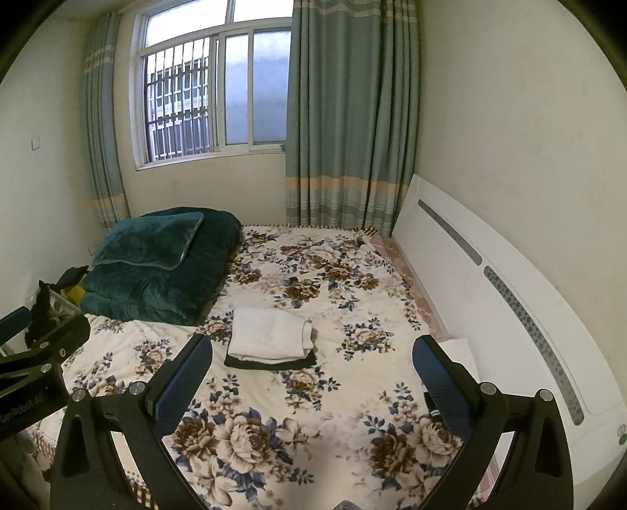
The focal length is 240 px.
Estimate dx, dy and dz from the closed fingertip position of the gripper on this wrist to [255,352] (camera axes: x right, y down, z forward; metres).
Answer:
(-0.185, 0.250, 0.563)

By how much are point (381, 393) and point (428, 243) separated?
792mm

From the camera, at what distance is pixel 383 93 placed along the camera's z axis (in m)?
1.152

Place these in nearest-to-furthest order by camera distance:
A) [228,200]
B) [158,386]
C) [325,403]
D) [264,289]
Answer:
1. [158,386]
2. [325,403]
3. [264,289]
4. [228,200]

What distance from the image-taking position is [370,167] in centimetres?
145.4

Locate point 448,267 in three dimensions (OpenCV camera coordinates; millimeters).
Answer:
(603, 28, 945)

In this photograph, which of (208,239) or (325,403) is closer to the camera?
(325,403)

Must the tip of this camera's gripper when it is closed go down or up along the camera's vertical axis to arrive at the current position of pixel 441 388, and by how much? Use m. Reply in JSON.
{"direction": "down", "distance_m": 0.023}

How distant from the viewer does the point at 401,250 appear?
1.399 metres

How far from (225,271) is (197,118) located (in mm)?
1240

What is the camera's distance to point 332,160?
4.755ft

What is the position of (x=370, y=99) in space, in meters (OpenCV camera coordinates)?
(0.349, -0.994, 1.192)

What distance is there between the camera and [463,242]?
861 millimetres

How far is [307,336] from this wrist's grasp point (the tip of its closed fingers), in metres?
0.668

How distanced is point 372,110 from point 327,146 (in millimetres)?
382

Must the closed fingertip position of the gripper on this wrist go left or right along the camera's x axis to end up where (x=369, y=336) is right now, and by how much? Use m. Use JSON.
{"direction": "right", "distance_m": 0.211}

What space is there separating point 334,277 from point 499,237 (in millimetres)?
753

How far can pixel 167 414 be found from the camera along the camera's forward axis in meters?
0.067

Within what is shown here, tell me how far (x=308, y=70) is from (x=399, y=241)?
1.242m

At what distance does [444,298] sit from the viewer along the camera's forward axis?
94.4cm

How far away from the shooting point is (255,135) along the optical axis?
58.75 inches

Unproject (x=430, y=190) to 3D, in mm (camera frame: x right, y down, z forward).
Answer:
(638, -386, 1150)

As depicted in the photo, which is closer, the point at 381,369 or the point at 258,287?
the point at 381,369

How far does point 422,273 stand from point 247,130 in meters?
1.471

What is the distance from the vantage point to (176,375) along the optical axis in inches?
3.16

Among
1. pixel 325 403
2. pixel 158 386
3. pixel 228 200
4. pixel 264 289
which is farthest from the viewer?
pixel 228 200

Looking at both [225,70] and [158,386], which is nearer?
[158,386]
